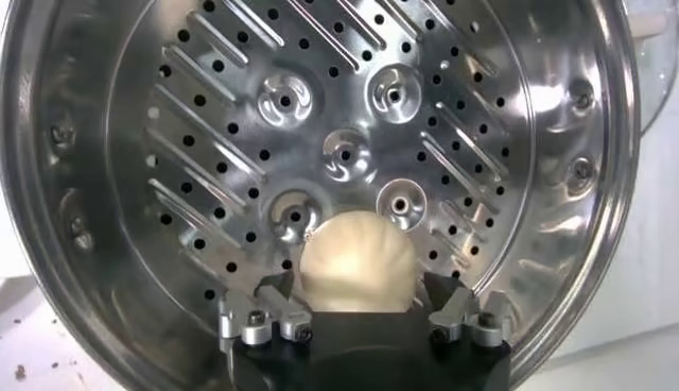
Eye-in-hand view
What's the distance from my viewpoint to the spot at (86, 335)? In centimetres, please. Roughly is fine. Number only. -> 14
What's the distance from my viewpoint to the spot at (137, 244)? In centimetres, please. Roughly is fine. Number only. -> 20
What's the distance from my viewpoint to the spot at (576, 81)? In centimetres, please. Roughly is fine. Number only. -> 21
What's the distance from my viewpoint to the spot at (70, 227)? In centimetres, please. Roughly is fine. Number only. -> 15
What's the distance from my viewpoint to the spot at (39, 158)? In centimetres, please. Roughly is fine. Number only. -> 14
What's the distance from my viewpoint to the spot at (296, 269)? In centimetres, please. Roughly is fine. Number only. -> 23
